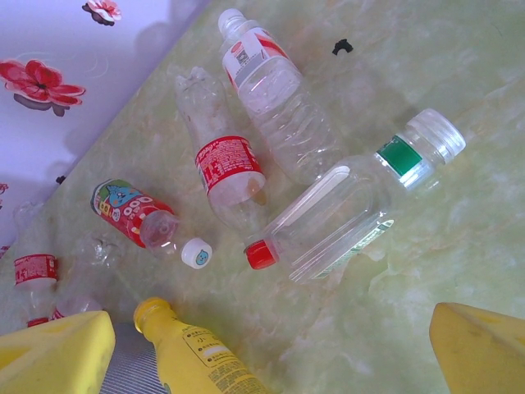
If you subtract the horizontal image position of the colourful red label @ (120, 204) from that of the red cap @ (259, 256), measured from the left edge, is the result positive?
yes
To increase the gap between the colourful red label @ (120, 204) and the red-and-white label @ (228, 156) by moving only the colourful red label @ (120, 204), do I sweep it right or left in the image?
left
